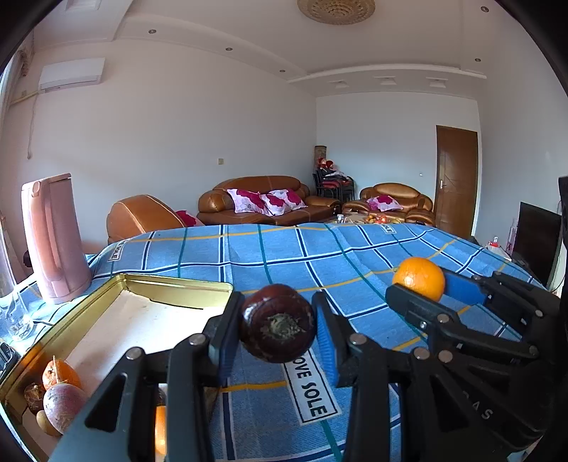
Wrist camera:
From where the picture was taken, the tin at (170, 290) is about 27 cm away.
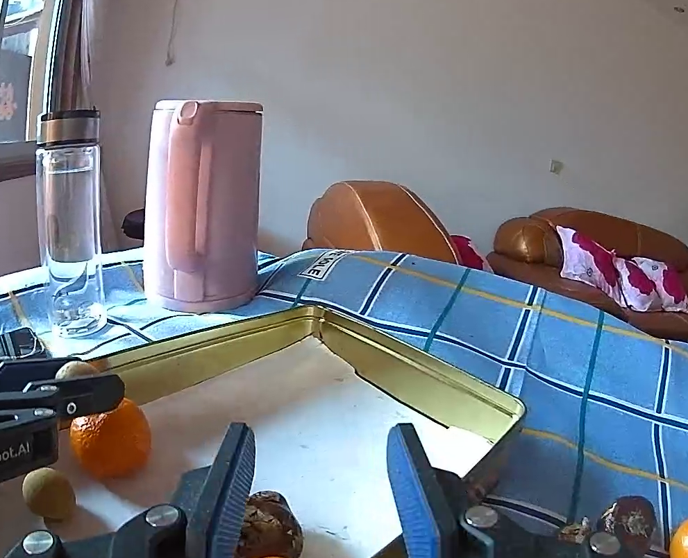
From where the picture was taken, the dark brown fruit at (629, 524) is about 17 cm away.
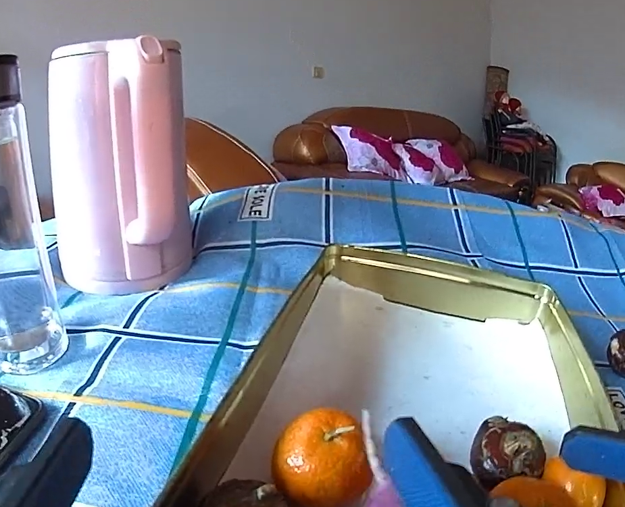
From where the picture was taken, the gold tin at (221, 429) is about 16 cm away.
